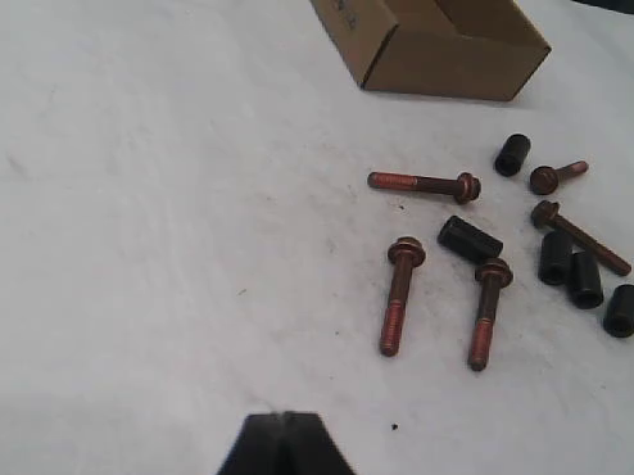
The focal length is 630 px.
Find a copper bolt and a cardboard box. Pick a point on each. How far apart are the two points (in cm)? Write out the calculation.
Copper bolt: at (407, 253), depth ≈ 33.5 cm
Cardboard box: at (447, 48), depth ≈ 42.8 cm
Offset in the image plane ≈ 14.8 cm
Depth offset = 42.8 − 33.5 = 9.3 cm
Straight-line distance = √(offset in the image plane² + depth offset²) = √(14.8² + 9.3²) = 17.5 cm
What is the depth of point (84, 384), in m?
0.24
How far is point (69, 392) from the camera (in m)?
0.24
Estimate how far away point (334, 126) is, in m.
0.40
